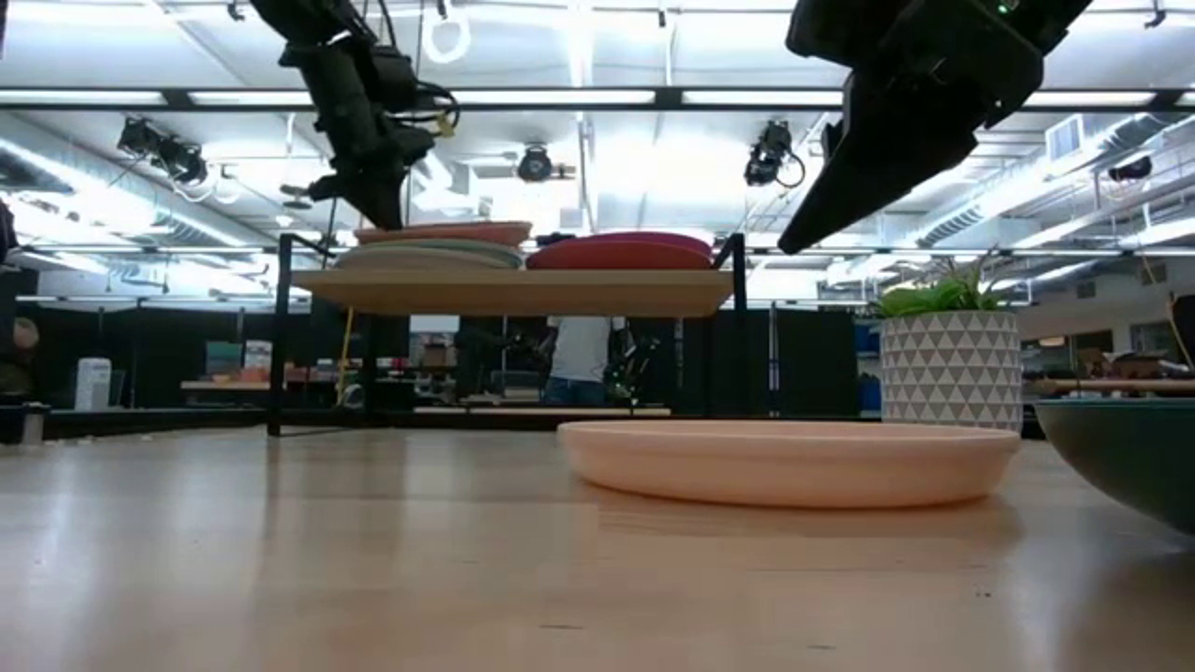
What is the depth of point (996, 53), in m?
0.215
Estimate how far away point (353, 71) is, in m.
0.662
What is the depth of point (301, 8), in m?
0.607
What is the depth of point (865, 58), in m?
0.320
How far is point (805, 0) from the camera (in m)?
0.296
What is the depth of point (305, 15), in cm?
61.6
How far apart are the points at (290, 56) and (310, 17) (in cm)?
4.4
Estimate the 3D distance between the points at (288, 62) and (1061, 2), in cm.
65.1
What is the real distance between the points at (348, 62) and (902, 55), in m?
0.580
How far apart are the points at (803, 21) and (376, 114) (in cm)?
51.8
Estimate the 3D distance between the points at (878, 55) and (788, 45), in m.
0.047
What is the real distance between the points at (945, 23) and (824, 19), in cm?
8.8
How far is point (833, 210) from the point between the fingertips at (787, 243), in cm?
3.8
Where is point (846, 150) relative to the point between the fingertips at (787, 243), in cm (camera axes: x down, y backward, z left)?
-3.7, 4.2, -1.5
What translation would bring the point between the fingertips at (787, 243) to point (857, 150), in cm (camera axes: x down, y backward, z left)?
-3.7, 4.1, -2.0
